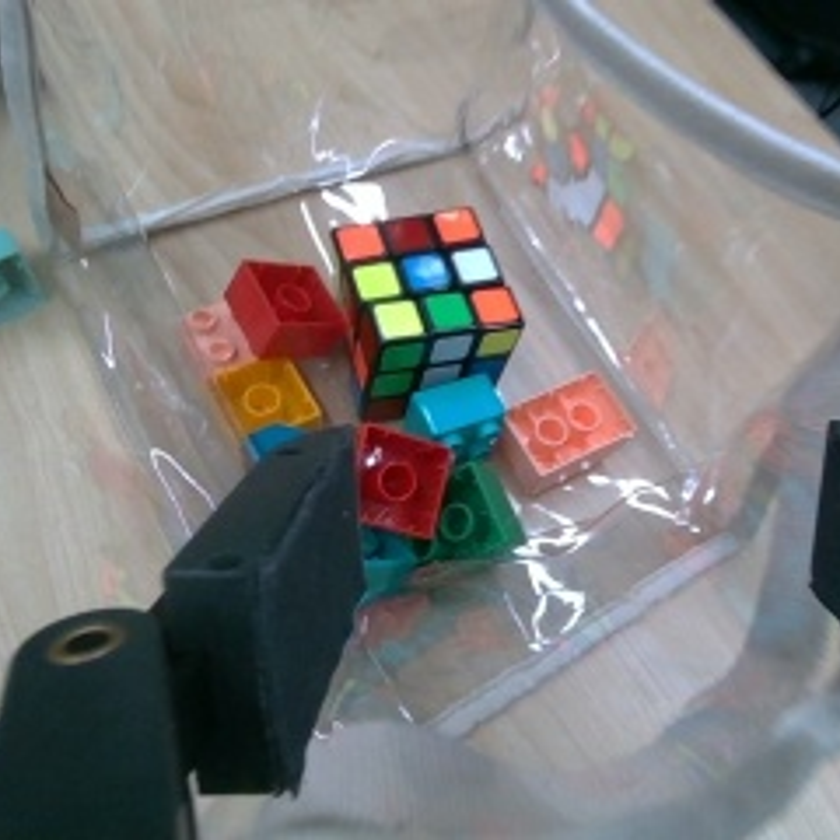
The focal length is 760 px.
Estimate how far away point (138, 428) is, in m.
0.282
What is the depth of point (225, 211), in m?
0.337
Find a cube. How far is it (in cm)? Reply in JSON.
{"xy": [425, 306], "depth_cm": 26.8}
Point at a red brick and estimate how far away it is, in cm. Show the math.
Pixel: (404, 477)
Edge pixels: (385, 528), (406, 436)
Apparent size = √((406 - 385)² + (528 - 436)²) = 94 px
True size ≈ 3.1 cm
Distance from the camera = focal length × true size / apparent size = 760 × 3.1 / 94 = 25.1 cm
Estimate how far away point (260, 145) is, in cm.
36.2
